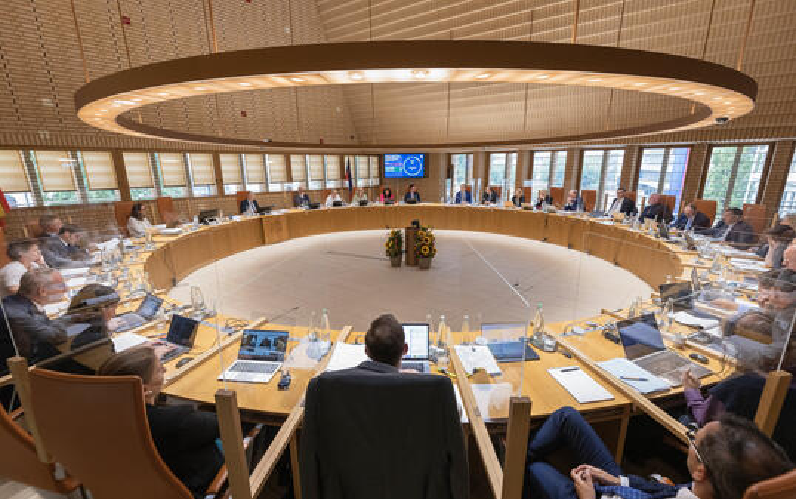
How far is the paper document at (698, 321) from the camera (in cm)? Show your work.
Endpoints: (672, 315), (717, 326)
True span ≈ 37.0 cm
Span in the image = √((717 - 672)² + (326 - 315)²) = 46 px
Focal length ≈ 340 px
Depth = focal length × true span / span in the image = 340 × 37.0 / 46 = 273.5 cm
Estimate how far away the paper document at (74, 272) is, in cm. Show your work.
Endpoints: (60, 272), (89, 269)
True span ≈ 36.7 cm
Span in the image = √((89 - 60)² + (272 - 269)²) = 29 px
Depth = focal length × true span / span in the image = 340 × 36.7 / 29 = 430.3 cm
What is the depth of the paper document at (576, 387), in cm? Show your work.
Endpoints: (547, 369), (614, 398)
True span ≈ 42.1 cm
Span in the image = √((614 - 547)² + (398 - 369)²) = 73 px
Depth = focal length × true span / span in the image = 340 × 42.1 / 73 = 196.1 cm
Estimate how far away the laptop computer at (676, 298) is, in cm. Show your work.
Endpoints: (659, 296), (693, 296)
True span ≈ 28.2 cm
Span in the image = 693 - 659 = 34 px
Depth = focal length × true span / span in the image = 340 × 28.2 / 34 = 282.0 cm
